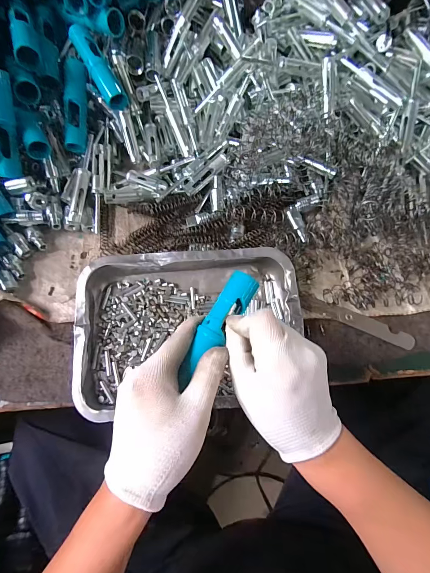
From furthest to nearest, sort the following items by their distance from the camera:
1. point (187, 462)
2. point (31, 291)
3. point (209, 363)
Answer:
point (31, 291) → point (209, 363) → point (187, 462)

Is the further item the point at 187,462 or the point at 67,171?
the point at 67,171

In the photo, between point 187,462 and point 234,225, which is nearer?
point 187,462

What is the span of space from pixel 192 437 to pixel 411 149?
46.6 centimetres

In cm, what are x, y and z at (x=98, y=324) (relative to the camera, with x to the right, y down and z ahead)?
(-14.1, 4.6, 36.0)

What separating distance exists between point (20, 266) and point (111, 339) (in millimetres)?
174

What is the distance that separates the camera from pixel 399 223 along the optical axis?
40.8 centimetres

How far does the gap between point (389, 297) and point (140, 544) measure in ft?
1.615

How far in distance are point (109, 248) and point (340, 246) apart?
31.6cm

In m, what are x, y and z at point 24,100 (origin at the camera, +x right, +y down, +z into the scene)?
(-0.249, -0.244, 0.392)

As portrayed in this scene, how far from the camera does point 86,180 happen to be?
41.7 centimetres

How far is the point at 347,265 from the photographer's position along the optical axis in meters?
0.398

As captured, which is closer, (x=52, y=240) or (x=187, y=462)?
(x=187, y=462)

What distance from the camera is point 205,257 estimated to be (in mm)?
360

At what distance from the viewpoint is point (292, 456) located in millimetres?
242

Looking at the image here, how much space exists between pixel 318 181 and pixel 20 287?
0.436 meters

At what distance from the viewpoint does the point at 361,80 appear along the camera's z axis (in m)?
0.418

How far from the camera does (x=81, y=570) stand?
20.0cm

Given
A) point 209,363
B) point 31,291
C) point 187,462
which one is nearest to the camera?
point 187,462

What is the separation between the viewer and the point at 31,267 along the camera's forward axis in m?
0.414

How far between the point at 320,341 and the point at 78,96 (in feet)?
1.541

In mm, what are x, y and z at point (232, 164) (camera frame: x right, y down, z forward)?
(25, -175, 427)

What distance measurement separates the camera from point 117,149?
18.58 inches
